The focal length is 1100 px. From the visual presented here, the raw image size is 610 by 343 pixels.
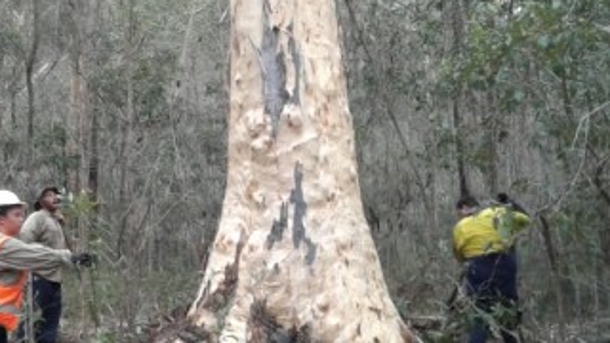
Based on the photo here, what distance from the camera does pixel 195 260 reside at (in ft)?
44.9

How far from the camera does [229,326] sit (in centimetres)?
688

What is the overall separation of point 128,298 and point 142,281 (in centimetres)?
148

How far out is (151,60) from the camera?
696 inches

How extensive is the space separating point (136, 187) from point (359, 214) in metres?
5.41

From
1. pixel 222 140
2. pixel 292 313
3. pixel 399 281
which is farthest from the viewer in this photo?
pixel 222 140

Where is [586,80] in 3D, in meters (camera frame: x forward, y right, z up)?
(7.26, 1.81, 0.59)

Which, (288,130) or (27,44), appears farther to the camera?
(27,44)

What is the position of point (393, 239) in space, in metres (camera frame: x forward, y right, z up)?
(14.09, 1.11, -0.85)

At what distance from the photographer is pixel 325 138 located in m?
7.30

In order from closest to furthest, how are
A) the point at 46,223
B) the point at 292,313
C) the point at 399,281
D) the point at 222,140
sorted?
the point at 292,313, the point at 46,223, the point at 399,281, the point at 222,140

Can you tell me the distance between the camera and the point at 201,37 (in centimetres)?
1819

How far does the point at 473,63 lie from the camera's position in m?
7.41

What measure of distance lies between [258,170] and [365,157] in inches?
343

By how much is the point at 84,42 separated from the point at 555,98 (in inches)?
442

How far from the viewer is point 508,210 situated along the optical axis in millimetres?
6674

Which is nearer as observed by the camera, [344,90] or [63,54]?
[344,90]

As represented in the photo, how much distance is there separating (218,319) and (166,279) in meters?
5.50

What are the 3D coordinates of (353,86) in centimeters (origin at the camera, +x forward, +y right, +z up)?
(1604, 70, 123)

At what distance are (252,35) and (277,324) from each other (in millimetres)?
1927

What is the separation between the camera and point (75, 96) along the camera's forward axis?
17.8 meters

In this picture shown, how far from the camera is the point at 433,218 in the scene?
13.3m

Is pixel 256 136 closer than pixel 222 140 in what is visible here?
Yes
